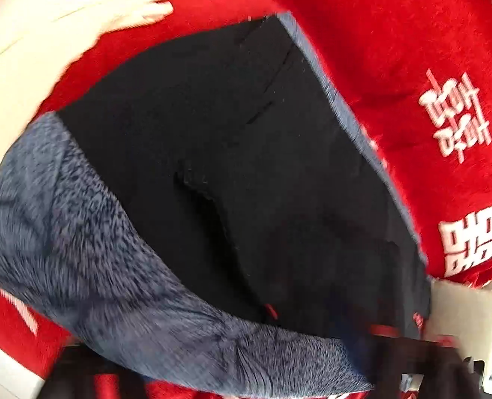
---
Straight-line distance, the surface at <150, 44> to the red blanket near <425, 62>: 37.8 cm.
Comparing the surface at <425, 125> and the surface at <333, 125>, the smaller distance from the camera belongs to the surface at <333, 125>.
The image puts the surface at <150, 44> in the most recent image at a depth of 11.1 cm.
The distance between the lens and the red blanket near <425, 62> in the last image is 23.3 cm.
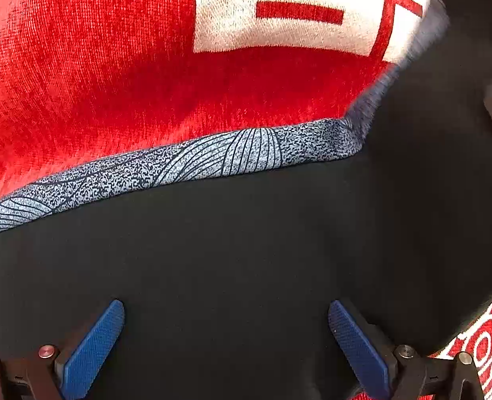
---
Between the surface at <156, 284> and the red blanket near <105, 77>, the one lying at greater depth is the red blanket near <105, 77>.
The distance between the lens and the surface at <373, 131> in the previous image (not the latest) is 35.3 cm.
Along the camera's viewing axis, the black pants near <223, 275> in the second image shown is 12.6 cm out.
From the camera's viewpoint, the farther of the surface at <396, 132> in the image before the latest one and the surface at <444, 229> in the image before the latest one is the surface at <444, 229> in the image before the latest one.
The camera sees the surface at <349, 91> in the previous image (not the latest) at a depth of 32.2 cm.
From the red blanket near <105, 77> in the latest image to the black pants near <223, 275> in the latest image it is 16.4 cm.
